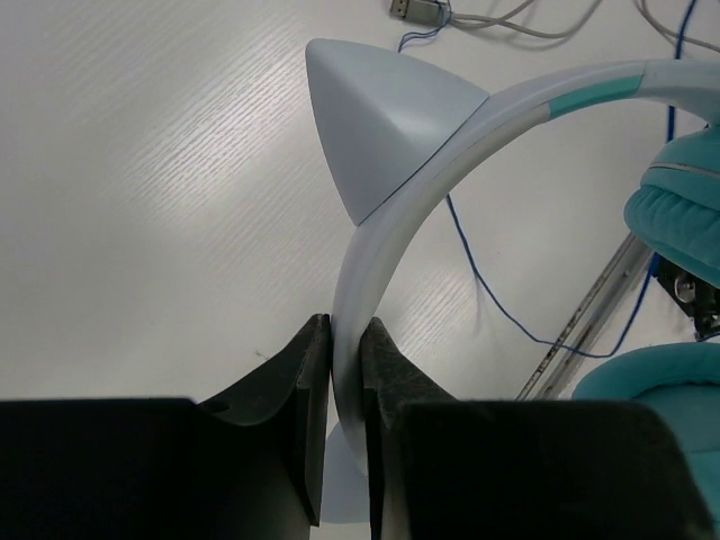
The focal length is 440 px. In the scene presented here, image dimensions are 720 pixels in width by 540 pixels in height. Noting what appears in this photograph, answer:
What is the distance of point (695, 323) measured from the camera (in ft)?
1.44

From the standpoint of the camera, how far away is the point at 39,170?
0.28 metres

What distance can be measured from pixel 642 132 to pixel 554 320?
21.6 cm

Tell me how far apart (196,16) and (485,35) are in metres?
0.24

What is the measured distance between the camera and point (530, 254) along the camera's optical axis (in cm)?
38.7

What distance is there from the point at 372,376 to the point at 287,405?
0.075ft

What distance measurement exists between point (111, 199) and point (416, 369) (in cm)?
27.1

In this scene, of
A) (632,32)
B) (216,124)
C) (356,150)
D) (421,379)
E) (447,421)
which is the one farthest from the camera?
(632,32)

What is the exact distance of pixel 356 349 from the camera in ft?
0.40

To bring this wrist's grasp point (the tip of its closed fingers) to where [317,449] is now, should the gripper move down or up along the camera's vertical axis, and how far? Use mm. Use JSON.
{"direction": "down", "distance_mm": 26}

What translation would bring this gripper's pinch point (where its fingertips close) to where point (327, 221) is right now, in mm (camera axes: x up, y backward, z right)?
(58, -184, -21)

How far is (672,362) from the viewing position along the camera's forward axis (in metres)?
0.17

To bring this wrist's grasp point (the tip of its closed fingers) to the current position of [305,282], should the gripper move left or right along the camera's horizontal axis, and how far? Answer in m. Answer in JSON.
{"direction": "left", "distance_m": 0.037}

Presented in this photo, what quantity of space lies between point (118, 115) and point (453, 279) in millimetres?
272

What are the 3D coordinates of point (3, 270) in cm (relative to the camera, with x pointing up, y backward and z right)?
(0.4, -26.9, -22.2)

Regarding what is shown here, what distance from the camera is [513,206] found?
1.261 feet

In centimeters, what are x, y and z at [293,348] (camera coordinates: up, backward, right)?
(-1.8, -11.3, -1.8)

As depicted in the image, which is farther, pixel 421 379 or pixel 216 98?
pixel 216 98

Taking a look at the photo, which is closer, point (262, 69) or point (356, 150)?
point (356, 150)

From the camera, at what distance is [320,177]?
33.3 centimetres

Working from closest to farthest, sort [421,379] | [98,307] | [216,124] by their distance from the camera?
1. [421,379]
2. [98,307]
3. [216,124]

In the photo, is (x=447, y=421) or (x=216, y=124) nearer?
(x=447, y=421)

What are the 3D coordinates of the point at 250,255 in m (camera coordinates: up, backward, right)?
(0.015, -0.315, -0.081)

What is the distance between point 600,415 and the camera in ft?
0.11

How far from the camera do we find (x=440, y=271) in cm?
36.0

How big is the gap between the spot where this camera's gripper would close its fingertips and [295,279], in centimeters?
18.0

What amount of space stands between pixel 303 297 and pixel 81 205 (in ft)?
0.52
